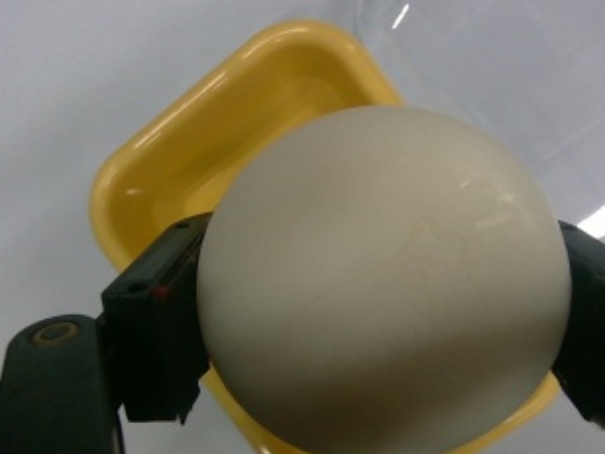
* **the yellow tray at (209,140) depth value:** 13.2 cm
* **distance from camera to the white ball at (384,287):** 6.7 cm
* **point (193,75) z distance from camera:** 15.6 cm
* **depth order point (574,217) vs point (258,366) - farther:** point (574,217)
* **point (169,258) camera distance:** 7.9 cm
